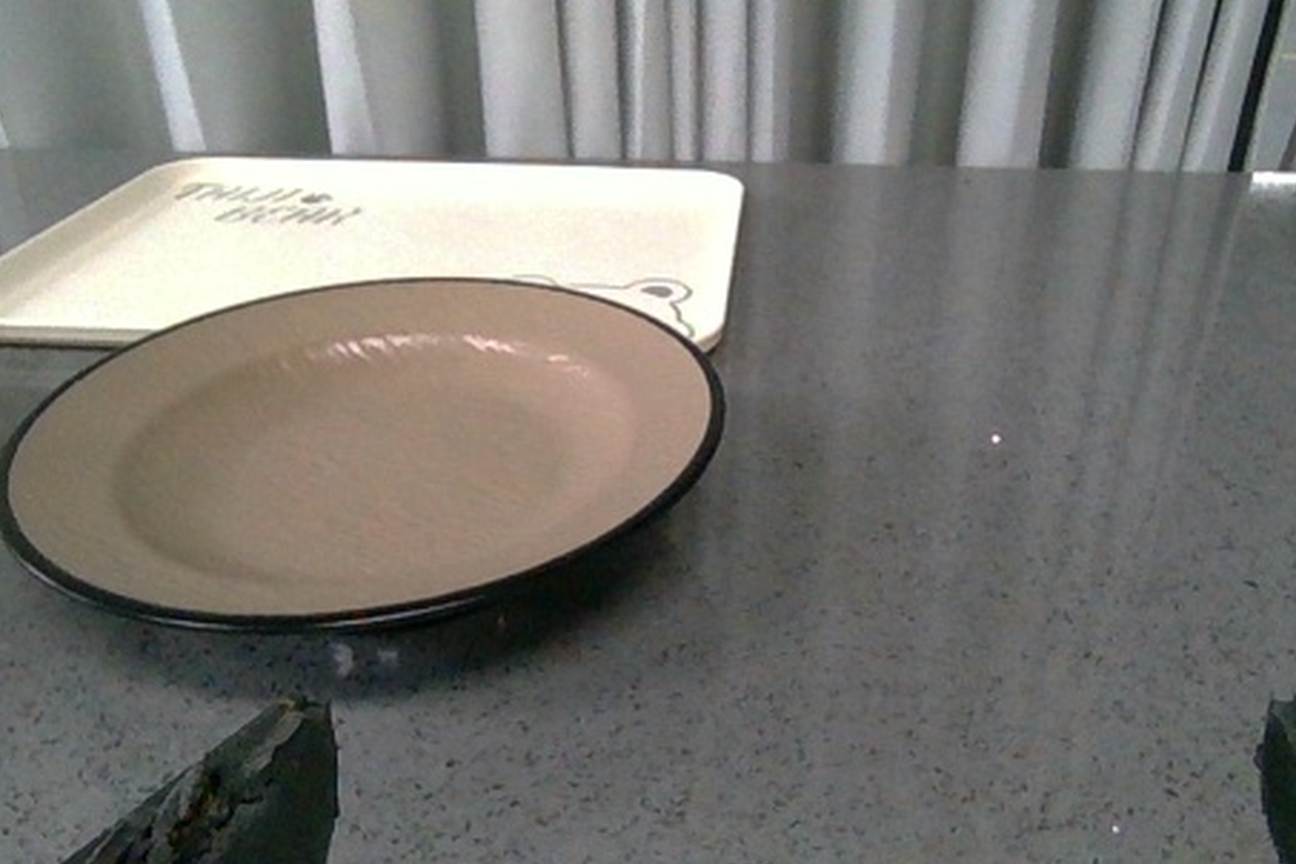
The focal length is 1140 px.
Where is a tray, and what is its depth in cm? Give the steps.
Pixel: (195, 238)
Endpoints: (13, 251), (734, 254)
Apparent size = √((734 − 13)² + (254 − 251)²) = 721 px
Actual size ≈ 38.1 cm
Distance from the camera = focal length × actual size ÷ apparent size = 1140 × 38.1 ÷ 721 = 60.2 cm
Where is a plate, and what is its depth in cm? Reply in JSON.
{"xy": [347, 453], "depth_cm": 39.7}
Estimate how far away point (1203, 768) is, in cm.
29.9
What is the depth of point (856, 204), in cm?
71.5
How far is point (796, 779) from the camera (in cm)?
29.6
